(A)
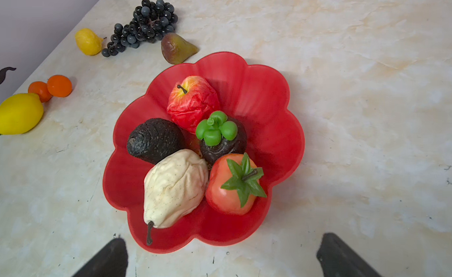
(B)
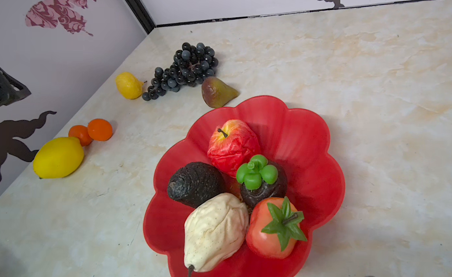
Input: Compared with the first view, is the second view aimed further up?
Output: Yes
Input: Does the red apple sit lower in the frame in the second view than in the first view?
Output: Yes
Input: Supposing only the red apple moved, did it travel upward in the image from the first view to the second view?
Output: No
